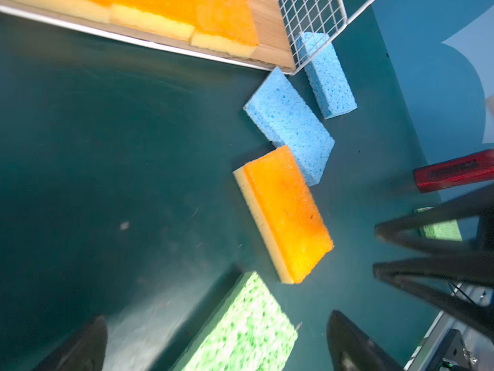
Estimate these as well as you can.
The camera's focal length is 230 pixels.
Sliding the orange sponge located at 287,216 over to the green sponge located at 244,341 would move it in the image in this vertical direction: down.
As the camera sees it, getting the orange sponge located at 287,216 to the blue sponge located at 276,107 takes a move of 2 millimetres to the left, 109 millimetres up and 32 millimetres forward.
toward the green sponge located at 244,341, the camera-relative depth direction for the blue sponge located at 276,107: closer
